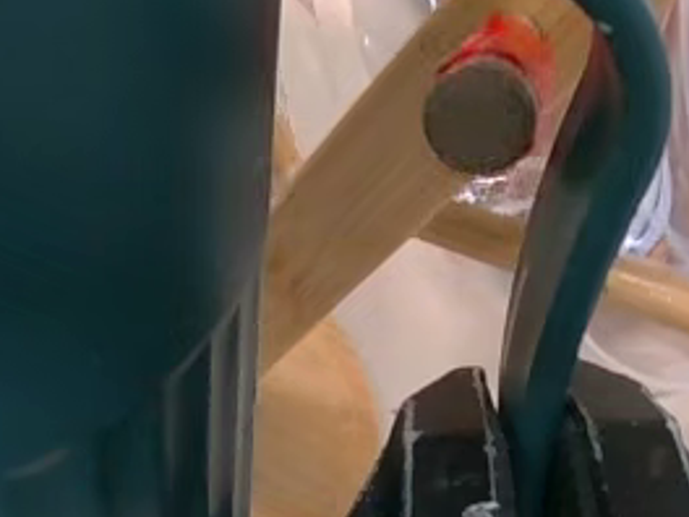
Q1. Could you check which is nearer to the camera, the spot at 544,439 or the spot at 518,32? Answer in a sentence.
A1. The closer one is the spot at 544,439.

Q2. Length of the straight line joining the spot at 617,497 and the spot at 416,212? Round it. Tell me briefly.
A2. About 7 cm, straight-line.

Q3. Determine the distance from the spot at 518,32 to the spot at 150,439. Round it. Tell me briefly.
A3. Just about 5 cm.

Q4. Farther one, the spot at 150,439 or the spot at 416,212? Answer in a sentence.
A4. The farther one is the spot at 416,212.

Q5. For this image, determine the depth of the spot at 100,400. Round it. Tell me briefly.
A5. Depth: 8 cm.

